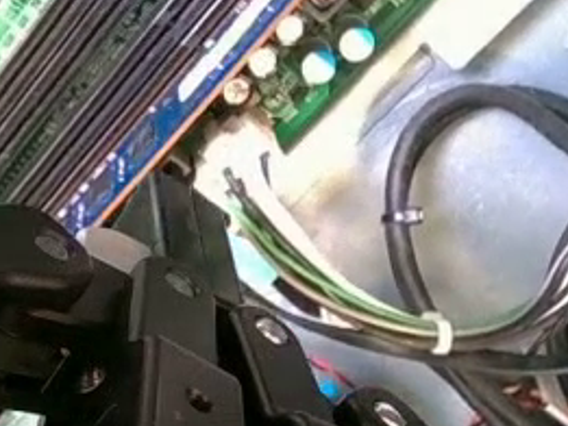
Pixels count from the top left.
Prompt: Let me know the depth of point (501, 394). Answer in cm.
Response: 21.8 cm

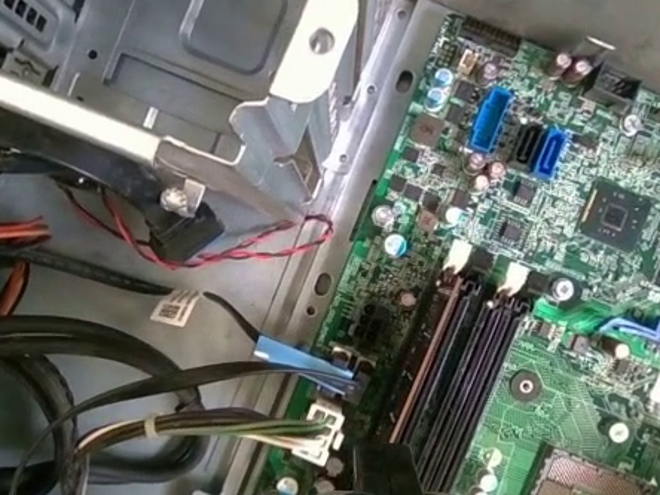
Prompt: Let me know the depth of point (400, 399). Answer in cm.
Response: 20.8 cm

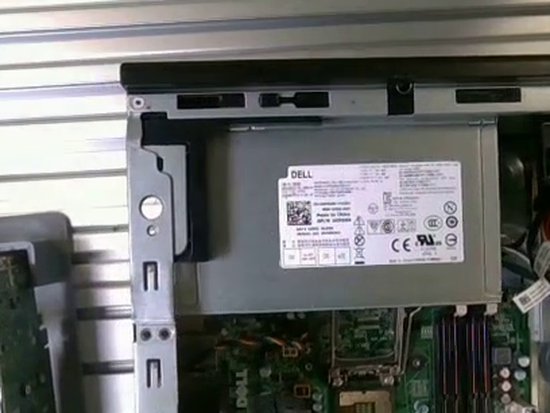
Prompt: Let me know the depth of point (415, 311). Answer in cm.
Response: 35.1 cm

